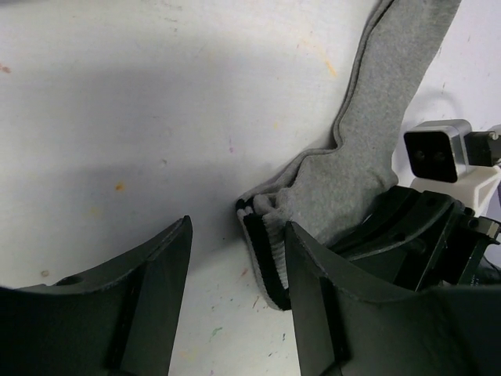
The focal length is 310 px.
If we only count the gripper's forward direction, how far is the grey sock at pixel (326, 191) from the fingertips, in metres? 0.049m
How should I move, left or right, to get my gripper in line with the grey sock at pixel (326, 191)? right
